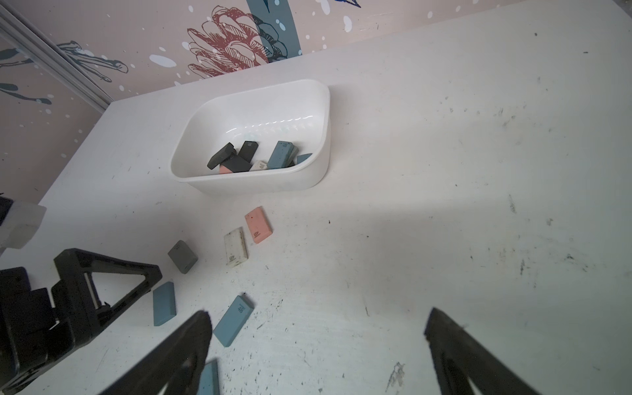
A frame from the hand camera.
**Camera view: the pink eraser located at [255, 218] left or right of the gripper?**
left

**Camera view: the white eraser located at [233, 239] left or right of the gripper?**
left

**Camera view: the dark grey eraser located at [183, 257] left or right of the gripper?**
left

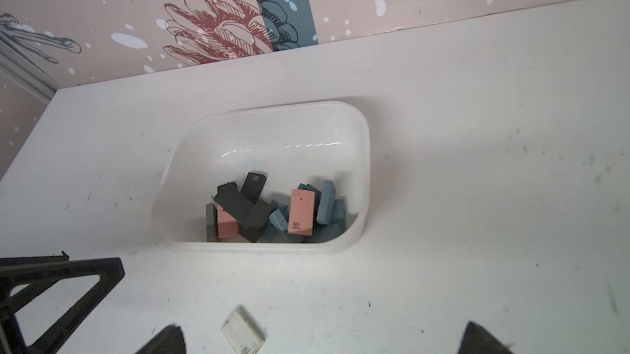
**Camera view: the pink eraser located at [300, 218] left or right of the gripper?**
left

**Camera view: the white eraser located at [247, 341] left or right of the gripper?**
left

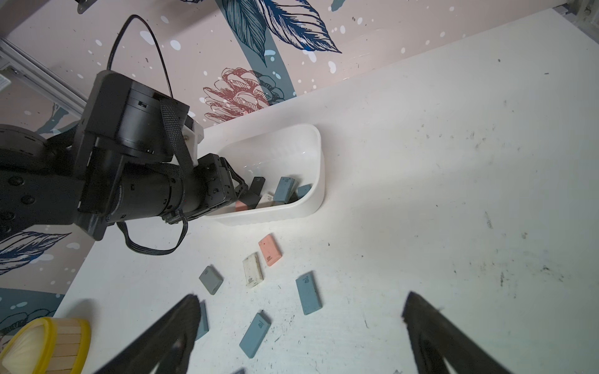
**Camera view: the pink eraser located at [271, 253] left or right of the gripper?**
left

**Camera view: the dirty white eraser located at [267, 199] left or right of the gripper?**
left

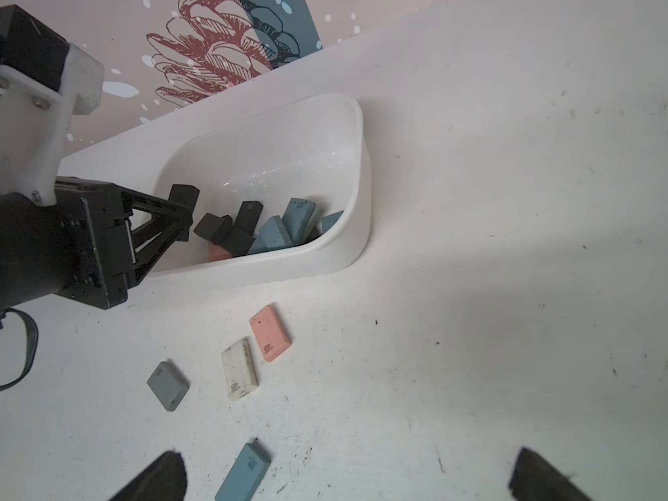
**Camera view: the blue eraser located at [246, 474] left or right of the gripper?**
left

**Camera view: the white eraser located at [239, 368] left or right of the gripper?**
left

